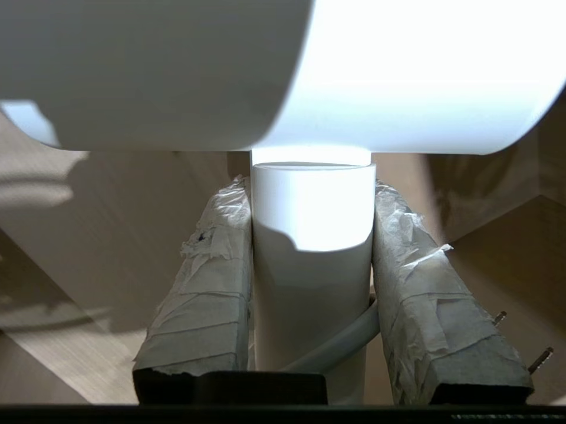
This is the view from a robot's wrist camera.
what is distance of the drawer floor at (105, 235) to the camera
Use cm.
I'd say 22.1 cm.
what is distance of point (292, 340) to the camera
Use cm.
I'd say 11.3 cm.
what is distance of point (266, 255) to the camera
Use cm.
I'd say 10.8 cm.
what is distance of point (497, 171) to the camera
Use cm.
I'd say 27.3 cm.
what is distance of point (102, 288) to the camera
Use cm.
I'd say 23.4 cm.
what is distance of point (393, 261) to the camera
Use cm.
I'd say 9.8 cm.
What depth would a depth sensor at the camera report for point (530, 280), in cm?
Depth: 24.2 cm.
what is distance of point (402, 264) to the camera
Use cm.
Close to 9.6 cm.
